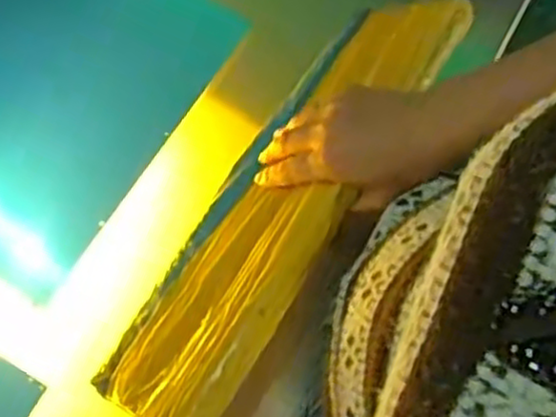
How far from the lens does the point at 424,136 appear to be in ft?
1.652

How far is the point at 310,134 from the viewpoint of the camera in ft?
1.706

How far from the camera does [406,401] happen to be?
254mm

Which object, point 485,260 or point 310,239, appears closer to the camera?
point 485,260

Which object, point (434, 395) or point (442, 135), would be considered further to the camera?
point (442, 135)

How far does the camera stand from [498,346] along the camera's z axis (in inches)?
9.73

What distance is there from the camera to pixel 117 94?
652 mm

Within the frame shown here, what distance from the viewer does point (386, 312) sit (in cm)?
39.2

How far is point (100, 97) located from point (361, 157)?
279 millimetres

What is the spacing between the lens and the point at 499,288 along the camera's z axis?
0.256m

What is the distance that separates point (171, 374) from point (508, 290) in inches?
11.54

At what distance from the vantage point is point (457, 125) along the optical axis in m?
0.499

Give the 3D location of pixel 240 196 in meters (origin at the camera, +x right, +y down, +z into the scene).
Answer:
(-0.032, -0.011, 0.574)

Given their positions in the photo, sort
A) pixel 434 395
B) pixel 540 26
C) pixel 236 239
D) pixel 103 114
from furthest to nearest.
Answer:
pixel 540 26 > pixel 103 114 > pixel 236 239 > pixel 434 395

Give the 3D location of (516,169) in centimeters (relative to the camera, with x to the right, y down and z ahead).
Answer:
(8.4, -1.5, 27.1)

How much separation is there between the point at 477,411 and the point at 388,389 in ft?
0.130

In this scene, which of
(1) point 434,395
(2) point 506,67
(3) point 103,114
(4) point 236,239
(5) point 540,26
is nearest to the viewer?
(1) point 434,395

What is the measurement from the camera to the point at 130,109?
0.658 meters

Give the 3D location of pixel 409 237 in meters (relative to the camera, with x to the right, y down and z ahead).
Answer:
(0.075, 0.016, 0.432)

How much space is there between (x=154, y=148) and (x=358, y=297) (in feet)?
1.032

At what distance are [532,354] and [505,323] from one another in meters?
0.013

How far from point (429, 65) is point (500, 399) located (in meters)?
0.378
